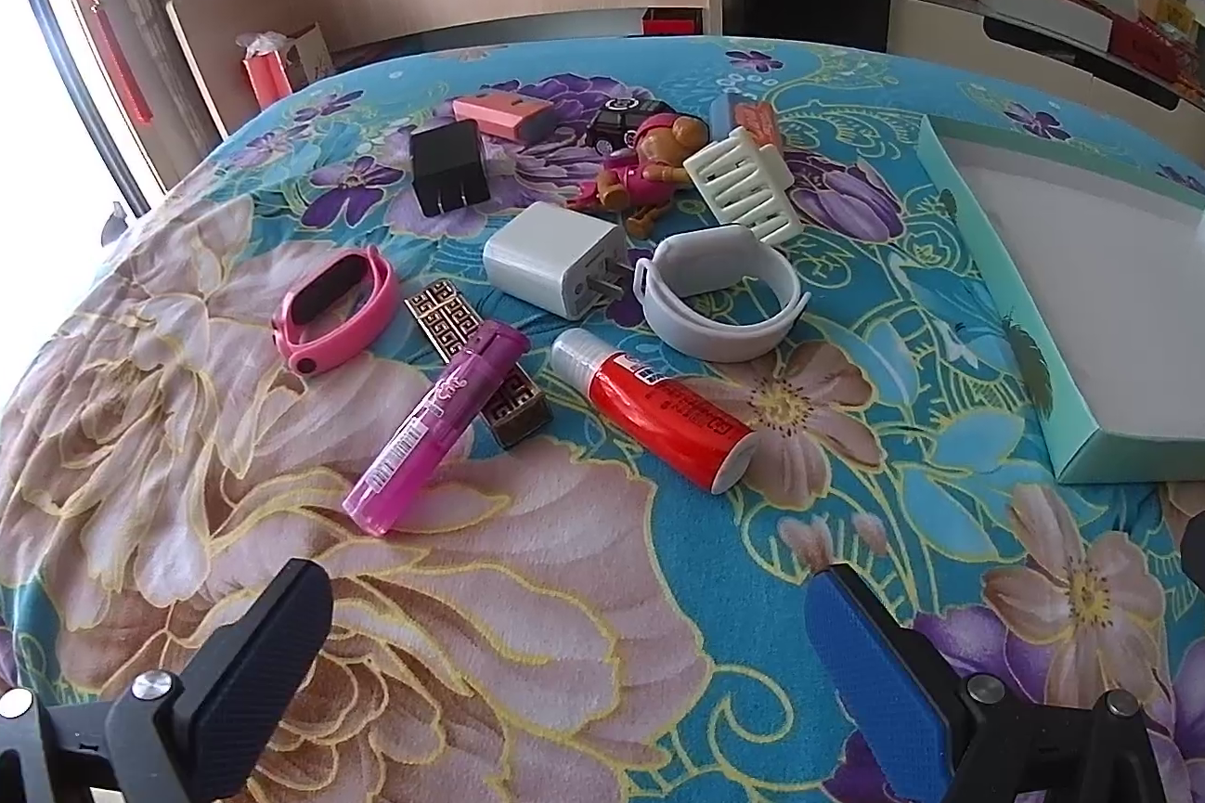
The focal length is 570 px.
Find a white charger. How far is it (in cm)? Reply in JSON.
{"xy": [554, 257], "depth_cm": 20.9}
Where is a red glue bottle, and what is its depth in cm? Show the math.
Pixel: (657, 406)
Edge pixels: (630, 436), (668, 377)
Size in pixels = √((668 − 630)² + (436 − 377)²) = 70 px
Actual size ≈ 2.1 cm
Distance from the camera = focal length × actual size ÷ size in pixels = 570 × 2.1 ÷ 70 = 17.1 cm
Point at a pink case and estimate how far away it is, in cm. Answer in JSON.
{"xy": [499, 112], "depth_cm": 32.4}
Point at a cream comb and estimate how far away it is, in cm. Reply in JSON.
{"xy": [739, 185], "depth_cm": 21.3}
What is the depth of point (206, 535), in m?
0.18
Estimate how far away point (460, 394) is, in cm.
17.7
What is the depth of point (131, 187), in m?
1.16
